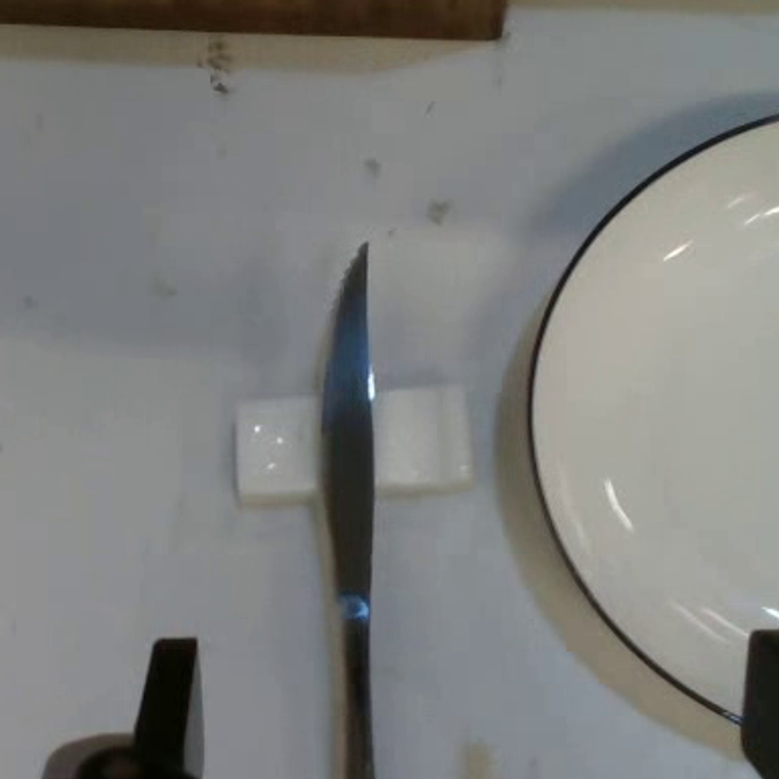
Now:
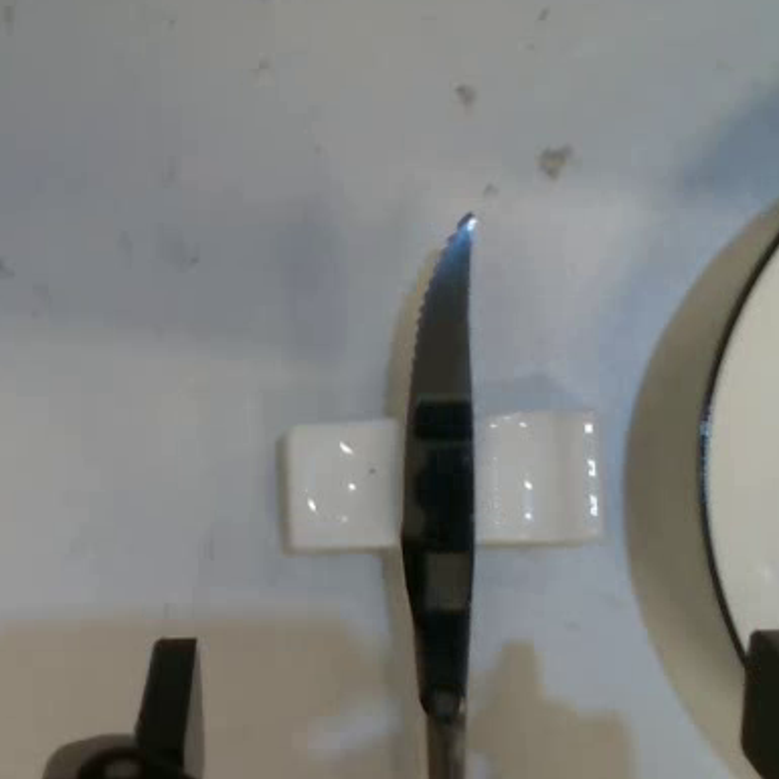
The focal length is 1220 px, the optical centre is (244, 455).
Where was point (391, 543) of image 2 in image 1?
[315, 489]
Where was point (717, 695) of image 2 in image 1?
[565, 605]
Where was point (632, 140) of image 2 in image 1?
[496, 195]
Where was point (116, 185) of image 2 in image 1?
[115, 239]
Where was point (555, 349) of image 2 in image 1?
[440, 348]
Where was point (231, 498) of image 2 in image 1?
[197, 466]
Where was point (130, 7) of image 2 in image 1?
[128, 112]
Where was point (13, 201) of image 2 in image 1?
[39, 253]
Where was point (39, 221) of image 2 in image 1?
[57, 267]
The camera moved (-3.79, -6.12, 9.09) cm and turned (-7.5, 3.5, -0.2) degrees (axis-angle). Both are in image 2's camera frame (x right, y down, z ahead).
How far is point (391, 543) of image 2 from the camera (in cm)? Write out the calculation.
Match in image 1: (315, 489)
Lens distortion: small
Without the rotation = (315, 489) rotated by (7.5, -3.5, 0.2) degrees = (241, 329)
Shift in y = 329 - 543 = -214 px
Pixels from centre = 329 - 455 = -126 px
Depth = (focal length × move down - pixels from centre × move ahead) / shift = (1220 × (-6.12) - (-126) × 9.09) / (-214) = (-7466.4 - (-1145.34)) / (-214) = -6321.06 / (-214) = 29.5 cm
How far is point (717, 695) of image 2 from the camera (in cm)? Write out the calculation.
Match in image 1: (565, 605)
Lens distortion: small
Without the rotation = (565, 605) rotated by (7.5, -3.5, 0.2) degrees = (484, 445)
Shift in y = 445 - 695 = -250 px
Pixels from centre = 445 - 455 = -10 px
Depth = (focal length × move down - pixels from centre × move ahead) / shift = (1220 × (-6.12) - (-10) × 9.09) / (-250) = (-7466.4 - (-90.9)) / (-250) = -7375.5 / (-250) = 29.5 cm
